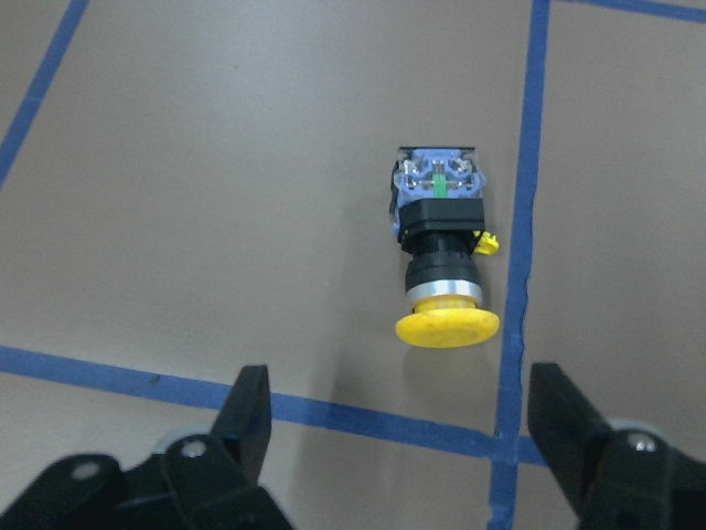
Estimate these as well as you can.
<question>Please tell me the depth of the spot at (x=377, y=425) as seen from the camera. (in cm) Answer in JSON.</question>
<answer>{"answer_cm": 21}</answer>
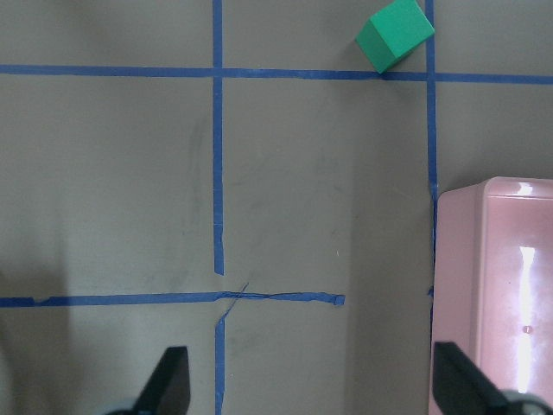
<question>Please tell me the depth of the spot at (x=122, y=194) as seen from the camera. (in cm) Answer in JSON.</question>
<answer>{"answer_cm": 42}</answer>
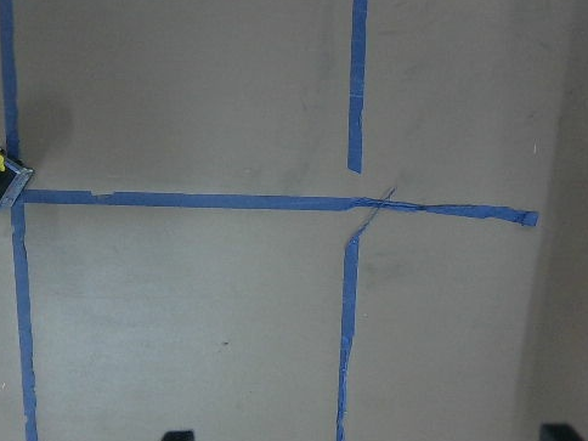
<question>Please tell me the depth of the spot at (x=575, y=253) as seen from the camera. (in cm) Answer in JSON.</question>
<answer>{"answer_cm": 41}</answer>
